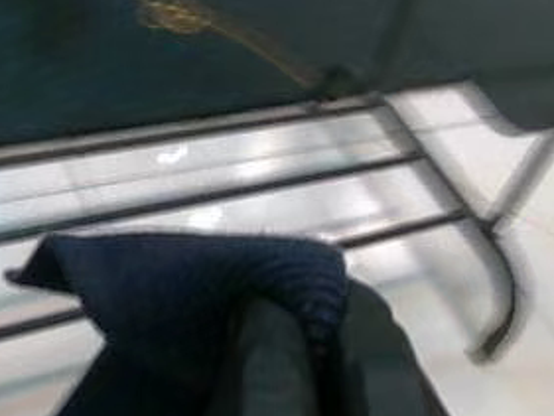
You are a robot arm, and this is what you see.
Find the distance between point [373, 99] and the camera.
Maybe 111.7 centimeters.
Does the camera see point [377, 359] at a greater distance than point [211, 208]? Yes or no?
No
Pick the farther one: point [113, 158] or point [460, 119].
Point [460, 119].
Give the depth of point [420, 316] relative to the camera.
Estimated at 104.3 centimeters.
please estimate depth for point [446, 326]
Depth: 104.3 centimeters.
